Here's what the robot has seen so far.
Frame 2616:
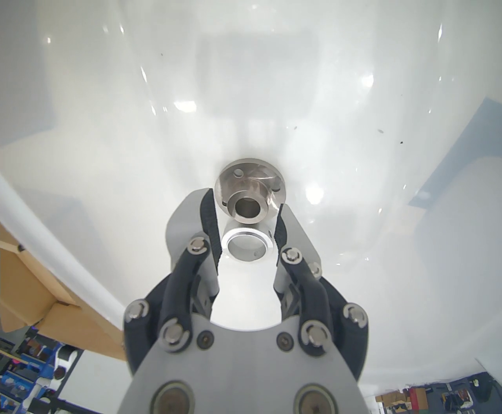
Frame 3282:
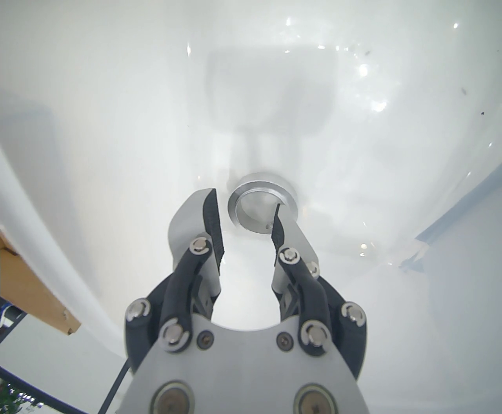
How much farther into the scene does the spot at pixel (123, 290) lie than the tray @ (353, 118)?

7.0 inches

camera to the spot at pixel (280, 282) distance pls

3.4 inches

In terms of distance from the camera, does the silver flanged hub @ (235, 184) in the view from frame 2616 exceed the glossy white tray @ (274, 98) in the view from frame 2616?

yep

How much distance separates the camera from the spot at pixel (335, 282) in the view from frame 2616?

8.3 inches

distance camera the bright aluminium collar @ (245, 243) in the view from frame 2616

7.3 inches

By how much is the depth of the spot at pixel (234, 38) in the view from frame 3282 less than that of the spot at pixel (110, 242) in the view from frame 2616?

5.2 inches

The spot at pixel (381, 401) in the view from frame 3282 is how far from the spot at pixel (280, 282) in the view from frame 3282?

20.5 inches

